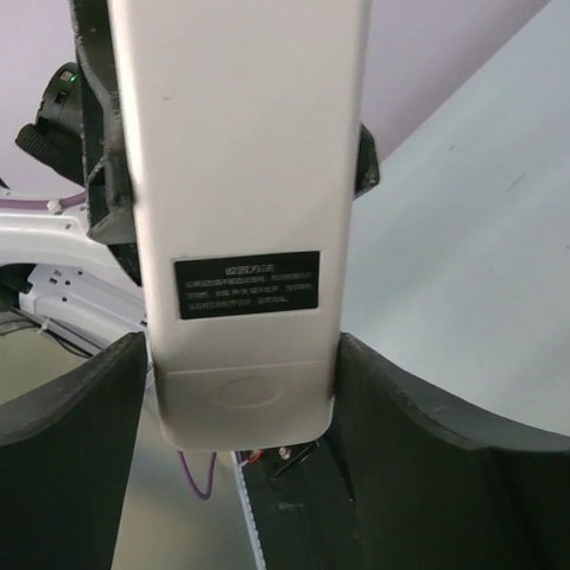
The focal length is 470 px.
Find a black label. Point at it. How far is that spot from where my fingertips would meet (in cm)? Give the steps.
Where the fingertips would meet: pixel (237, 341), depth ≈ 14.9 cm
Black label: pixel (277, 282), depth ≈ 11.9 cm
Forward = object depth - fingertip depth = 11.9 - 14.9 = -3.0 cm
Right of the fingertips ≈ 1.0 cm
Down from the fingertips ≈ -1.8 cm
Straight-line distance = sqrt(forward^2 + right^2 + down^2) = sqrt((-3.0)^2 + 1.0^2 + (-1.8)^2) = 3.6 cm
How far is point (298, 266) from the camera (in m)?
0.118
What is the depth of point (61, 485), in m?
0.083
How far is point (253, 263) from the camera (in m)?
0.117
